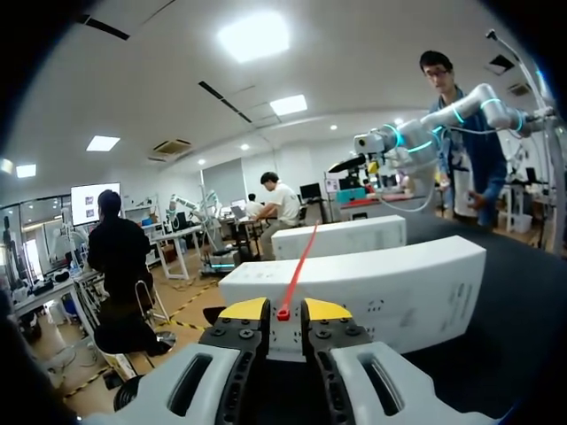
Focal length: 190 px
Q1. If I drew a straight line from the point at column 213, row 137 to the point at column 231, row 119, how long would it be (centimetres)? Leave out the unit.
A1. 85.7

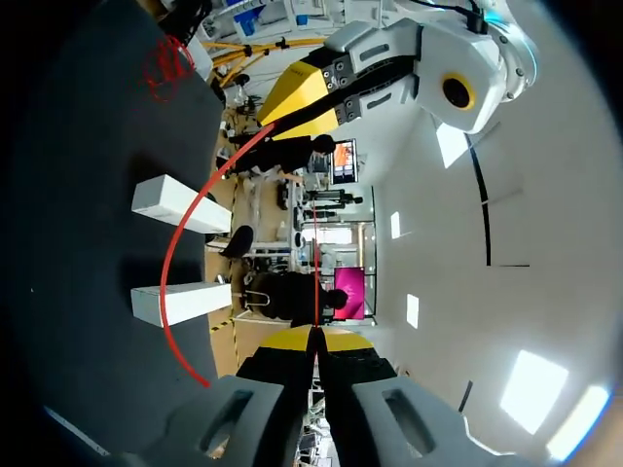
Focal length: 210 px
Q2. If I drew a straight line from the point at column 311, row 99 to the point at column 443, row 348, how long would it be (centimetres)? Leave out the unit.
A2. 305.8

